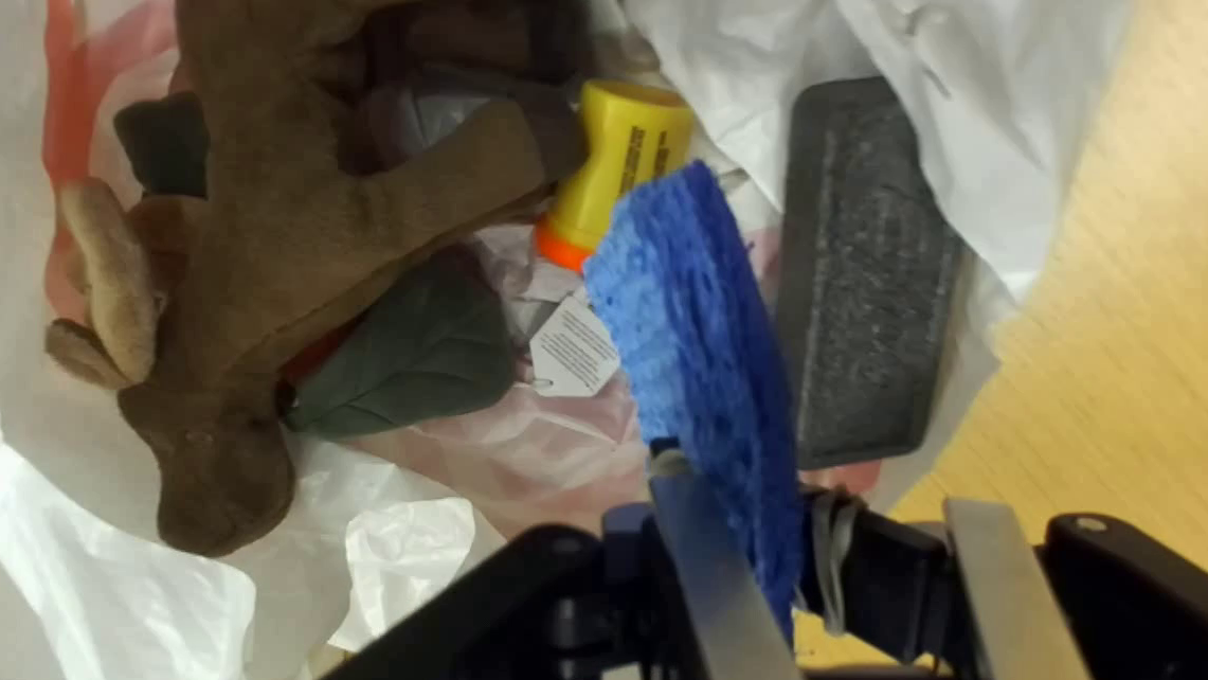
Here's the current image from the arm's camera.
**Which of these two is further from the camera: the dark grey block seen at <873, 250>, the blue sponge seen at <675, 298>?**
That's the dark grey block.

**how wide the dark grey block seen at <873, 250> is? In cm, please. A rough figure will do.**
Looks like 5 cm.

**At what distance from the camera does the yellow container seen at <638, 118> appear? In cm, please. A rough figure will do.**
The depth is 24 cm.

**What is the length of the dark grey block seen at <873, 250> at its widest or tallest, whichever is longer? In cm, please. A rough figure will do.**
13 cm end to end.

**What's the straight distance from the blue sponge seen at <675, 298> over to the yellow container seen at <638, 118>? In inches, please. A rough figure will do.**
Approximately 5 in.

